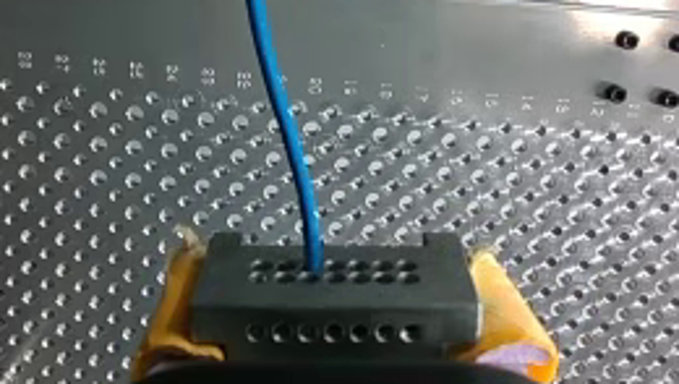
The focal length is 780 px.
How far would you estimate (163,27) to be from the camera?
0.424 meters

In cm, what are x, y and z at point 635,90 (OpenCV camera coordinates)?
(16.5, -5.7, 44.3)

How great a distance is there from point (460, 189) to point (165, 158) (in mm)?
173

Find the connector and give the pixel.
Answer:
[335,296]

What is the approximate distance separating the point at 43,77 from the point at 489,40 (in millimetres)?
247

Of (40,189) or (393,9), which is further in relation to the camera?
(40,189)

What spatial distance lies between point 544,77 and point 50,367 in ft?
1.135

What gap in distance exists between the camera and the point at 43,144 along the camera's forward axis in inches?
17.49

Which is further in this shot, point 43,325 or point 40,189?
point 43,325

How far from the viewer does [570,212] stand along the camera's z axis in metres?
0.467

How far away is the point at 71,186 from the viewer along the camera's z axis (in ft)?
1.485

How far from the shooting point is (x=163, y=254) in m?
0.469

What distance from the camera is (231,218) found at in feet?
1.517

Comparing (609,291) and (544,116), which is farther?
(609,291)

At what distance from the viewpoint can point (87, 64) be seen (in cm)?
42.9

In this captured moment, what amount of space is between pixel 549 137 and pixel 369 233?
0.118m

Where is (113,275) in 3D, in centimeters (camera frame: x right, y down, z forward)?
(-13.6, 5.0, 47.2)

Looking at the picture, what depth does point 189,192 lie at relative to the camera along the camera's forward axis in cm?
45.6
